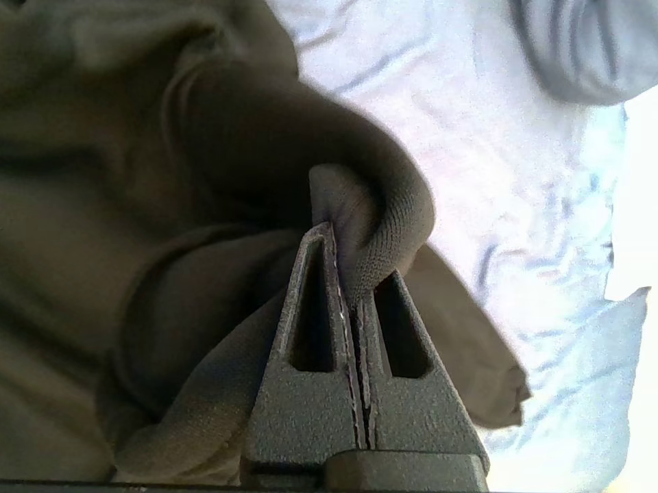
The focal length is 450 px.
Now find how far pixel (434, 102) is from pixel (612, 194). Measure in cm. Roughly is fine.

about 65 cm

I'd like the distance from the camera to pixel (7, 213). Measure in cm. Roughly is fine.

about 27 cm

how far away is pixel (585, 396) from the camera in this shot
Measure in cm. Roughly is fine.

about 103 cm

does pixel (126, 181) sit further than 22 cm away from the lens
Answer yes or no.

yes

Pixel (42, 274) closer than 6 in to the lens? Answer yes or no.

no

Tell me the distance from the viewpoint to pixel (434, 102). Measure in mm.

about 616 mm

